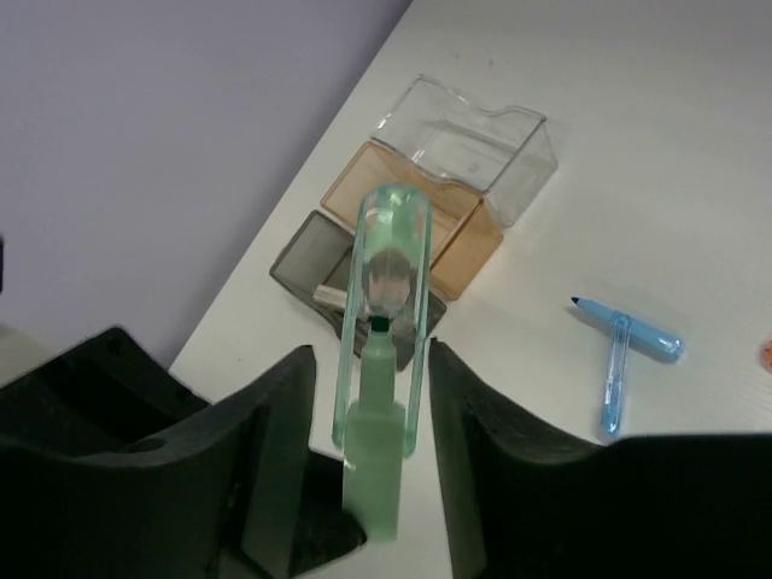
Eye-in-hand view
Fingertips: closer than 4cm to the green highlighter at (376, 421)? Yes
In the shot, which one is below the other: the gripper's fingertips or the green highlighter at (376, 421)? The green highlighter at (376, 421)
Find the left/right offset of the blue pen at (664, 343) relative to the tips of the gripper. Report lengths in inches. Right by 7.3in
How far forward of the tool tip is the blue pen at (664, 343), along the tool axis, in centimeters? 9.1cm
